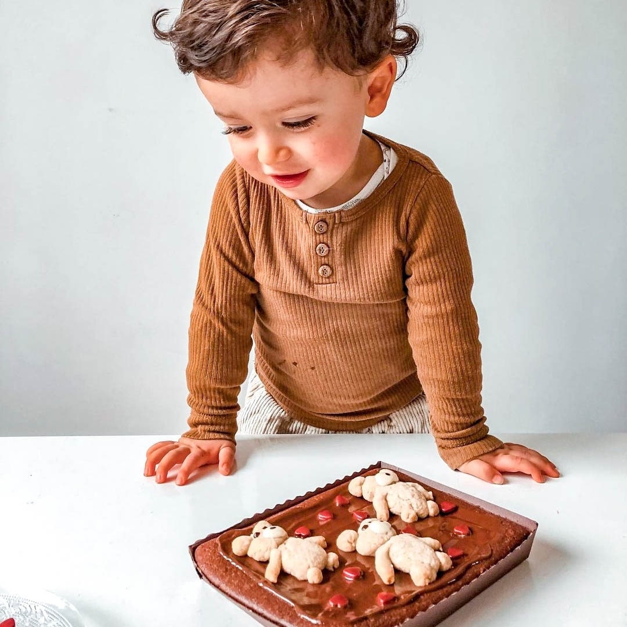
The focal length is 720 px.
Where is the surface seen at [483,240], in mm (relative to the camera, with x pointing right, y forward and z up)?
(312, 1324, 133)

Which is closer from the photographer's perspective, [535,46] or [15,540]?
[15,540]

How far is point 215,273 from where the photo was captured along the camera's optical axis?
920 millimetres

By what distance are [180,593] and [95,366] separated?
939 millimetres

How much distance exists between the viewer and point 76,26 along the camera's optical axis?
1252 mm

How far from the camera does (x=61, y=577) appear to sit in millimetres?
626

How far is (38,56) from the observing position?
126 cm

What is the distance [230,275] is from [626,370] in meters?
0.87

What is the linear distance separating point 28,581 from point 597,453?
617 mm

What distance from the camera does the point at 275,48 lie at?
63 centimetres

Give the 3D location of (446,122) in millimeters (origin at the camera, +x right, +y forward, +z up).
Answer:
(232, 1258, 333)

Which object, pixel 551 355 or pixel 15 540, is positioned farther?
pixel 551 355

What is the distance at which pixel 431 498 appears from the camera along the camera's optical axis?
658 mm

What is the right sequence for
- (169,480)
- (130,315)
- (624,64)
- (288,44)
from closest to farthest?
(288,44), (169,480), (624,64), (130,315)

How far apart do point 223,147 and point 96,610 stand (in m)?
0.91

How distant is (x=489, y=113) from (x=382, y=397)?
551 millimetres

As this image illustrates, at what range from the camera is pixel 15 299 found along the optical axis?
55.5 inches

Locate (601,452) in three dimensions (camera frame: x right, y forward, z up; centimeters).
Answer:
(33, 84, -16)

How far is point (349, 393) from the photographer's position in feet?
3.34

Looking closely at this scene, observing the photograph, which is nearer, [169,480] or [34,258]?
[169,480]

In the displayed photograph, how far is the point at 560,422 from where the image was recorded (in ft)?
4.82

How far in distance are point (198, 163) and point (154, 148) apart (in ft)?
0.27

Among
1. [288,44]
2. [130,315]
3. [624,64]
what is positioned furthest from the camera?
[130,315]
